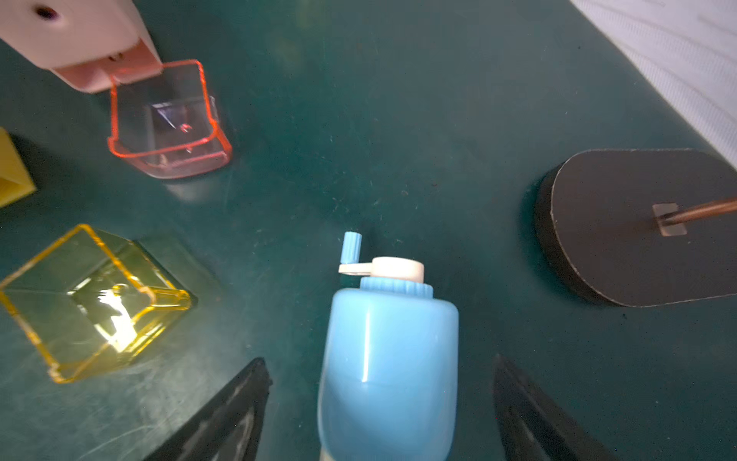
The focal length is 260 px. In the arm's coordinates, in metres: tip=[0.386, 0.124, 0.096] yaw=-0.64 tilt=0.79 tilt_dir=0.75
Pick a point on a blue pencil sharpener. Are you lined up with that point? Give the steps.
Blue pencil sharpener: at (391, 359)
Spot straight below the gripper: (377, 372)
Offset right in the image ≈ 0.005 m
Offset up in the image ≈ 0.004 m
Image right, in the arm's axes = (cos(yaw), sin(yaw)) = (cos(-0.64), sin(-0.64)) = (0.802, -0.597)
Image up, in the arm's axes = (-sin(yaw), cos(yaw)) = (0.597, 0.802)
Move = offset right × image right + offset up × image up = 0.005 × (0.802, -0.597) + 0.004 × (0.597, 0.802) = (0.006, 0.000) m
New position = tip + move = (0.386, 0.124) + (0.006, 0.000) = (0.392, 0.124) m
Length of the move = √(0.006² + 0.000²) = 0.006 m
Lined up (within 0.02 m)? 0.006 < 0.02, so yes
